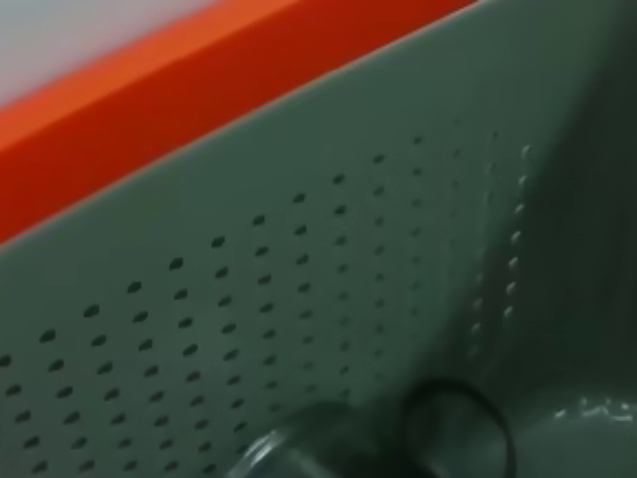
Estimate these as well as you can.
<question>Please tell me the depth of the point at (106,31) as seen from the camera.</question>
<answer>23.3 cm</answer>
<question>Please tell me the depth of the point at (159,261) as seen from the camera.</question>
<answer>26.0 cm</answer>
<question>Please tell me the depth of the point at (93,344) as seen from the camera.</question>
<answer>26.4 cm</answer>
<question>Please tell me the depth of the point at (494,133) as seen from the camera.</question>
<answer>30.0 cm</answer>
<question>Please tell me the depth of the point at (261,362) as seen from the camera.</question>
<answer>30.5 cm</answer>
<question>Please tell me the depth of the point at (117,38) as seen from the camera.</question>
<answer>23.5 cm</answer>
